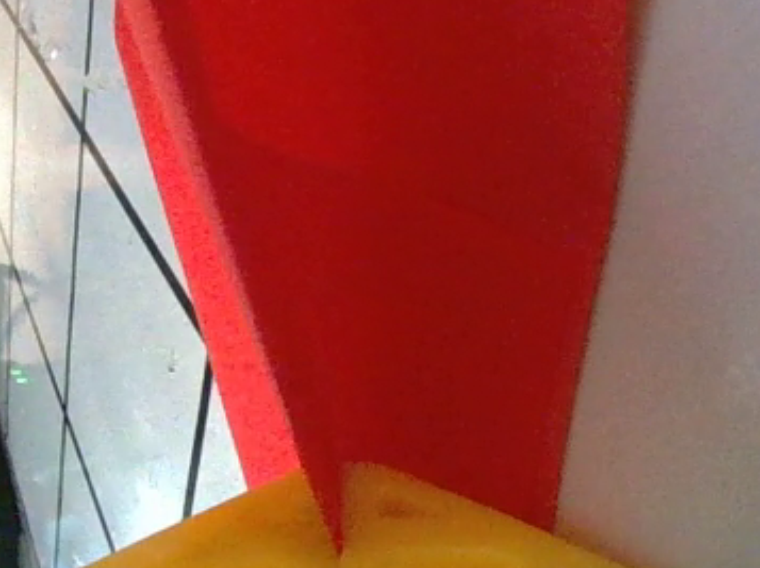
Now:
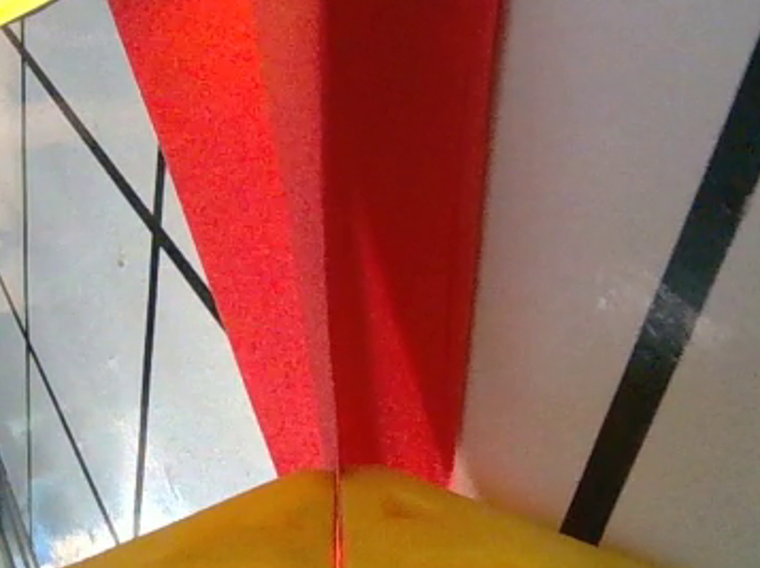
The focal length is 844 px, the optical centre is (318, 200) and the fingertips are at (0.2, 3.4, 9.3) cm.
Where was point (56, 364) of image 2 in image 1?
[85, 418]
